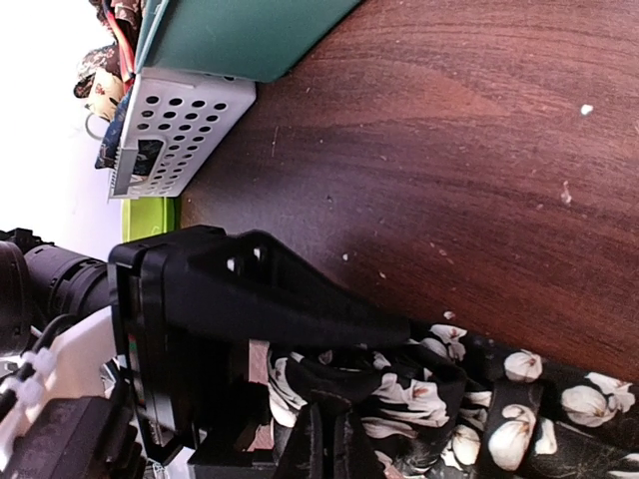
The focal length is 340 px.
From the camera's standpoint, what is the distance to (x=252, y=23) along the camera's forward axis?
13.1 centimetres

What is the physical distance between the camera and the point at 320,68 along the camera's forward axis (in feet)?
0.53

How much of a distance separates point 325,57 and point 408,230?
101mm

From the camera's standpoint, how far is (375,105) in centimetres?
13.3

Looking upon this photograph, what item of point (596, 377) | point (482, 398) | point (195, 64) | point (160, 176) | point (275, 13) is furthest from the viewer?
point (160, 176)

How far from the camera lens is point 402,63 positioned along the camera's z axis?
0.12 m

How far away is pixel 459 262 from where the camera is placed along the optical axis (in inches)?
4.12

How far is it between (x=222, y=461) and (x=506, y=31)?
17.9cm

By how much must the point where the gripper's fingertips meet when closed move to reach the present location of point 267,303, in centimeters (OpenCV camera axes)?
(-1.8, -3.6, 0.1)

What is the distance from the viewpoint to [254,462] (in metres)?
0.10

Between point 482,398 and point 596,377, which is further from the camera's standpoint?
point 482,398

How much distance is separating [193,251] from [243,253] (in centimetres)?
2.5

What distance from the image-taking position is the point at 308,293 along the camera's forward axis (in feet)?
0.40

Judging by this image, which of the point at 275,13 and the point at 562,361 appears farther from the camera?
the point at 275,13

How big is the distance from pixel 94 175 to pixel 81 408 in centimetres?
66.6

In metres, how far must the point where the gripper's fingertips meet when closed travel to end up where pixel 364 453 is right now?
0.03

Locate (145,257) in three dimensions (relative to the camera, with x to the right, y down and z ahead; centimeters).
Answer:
(-5.7, 0.6, 9.7)

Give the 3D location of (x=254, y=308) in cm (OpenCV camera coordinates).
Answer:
(-2.0, 2.0, 9.3)

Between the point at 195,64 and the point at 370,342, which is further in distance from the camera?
the point at 195,64

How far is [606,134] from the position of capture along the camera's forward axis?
6.6 cm

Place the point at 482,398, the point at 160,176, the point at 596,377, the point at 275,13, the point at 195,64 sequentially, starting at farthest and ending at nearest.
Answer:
the point at 160,176 → the point at 195,64 → the point at 275,13 → the point at 482,398 → the point at 596,377

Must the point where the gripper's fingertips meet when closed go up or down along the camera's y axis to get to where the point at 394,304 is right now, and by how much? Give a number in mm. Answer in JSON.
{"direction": "up", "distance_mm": 29}

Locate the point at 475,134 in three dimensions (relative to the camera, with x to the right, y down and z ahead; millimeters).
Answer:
(49, -33, 99)

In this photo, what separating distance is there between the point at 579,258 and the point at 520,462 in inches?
2.51

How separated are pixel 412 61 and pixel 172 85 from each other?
0.14 meters

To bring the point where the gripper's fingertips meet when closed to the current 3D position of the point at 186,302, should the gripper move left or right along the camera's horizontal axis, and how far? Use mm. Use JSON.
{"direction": "left", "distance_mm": 43}

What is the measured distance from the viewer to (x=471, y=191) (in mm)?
101
